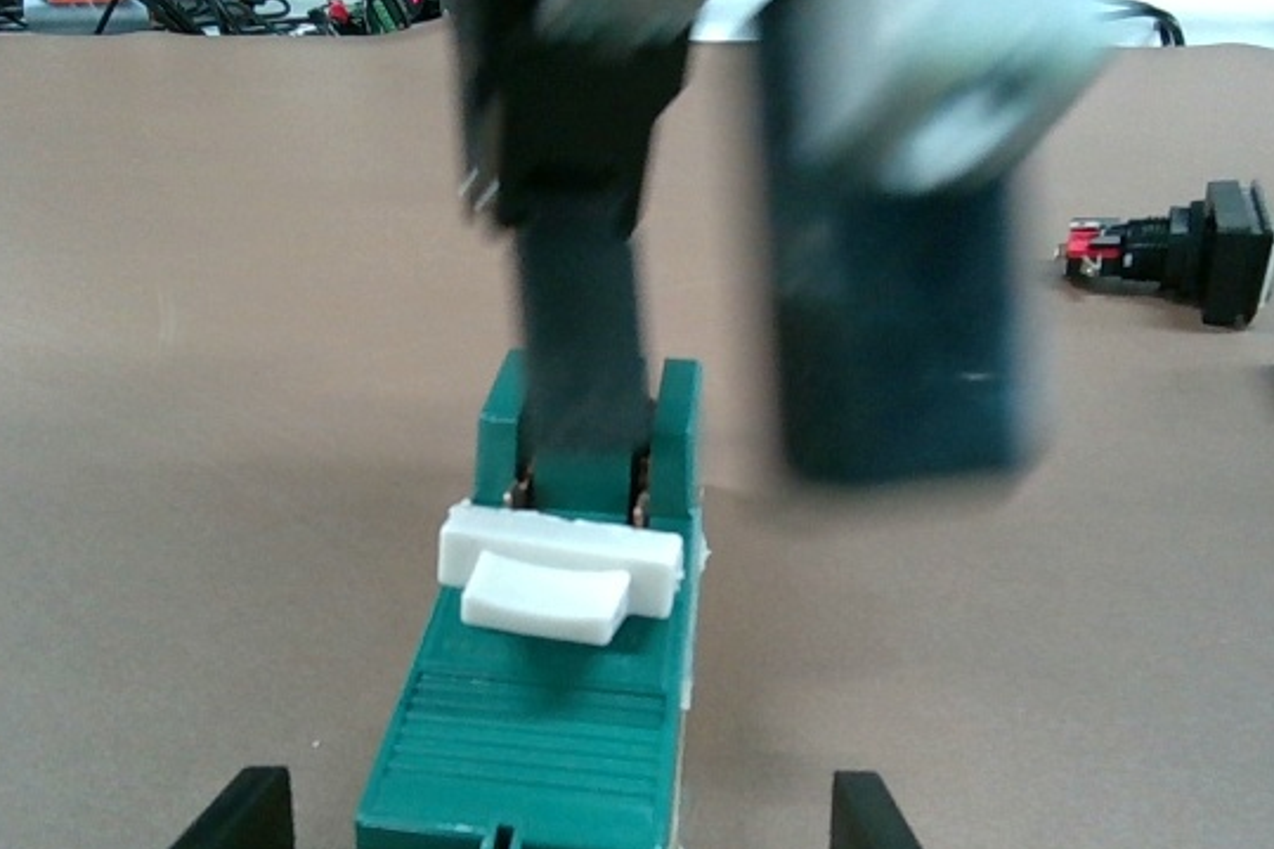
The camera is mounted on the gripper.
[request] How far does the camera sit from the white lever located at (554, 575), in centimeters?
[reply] Close to 15.1 cm.
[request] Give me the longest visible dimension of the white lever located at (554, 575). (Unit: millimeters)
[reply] It measures roughly 41 mm.
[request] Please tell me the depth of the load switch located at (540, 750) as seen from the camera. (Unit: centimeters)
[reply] It's 13.3 cm away.
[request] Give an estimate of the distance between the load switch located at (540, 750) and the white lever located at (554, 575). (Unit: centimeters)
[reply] roughly 3.0 cm
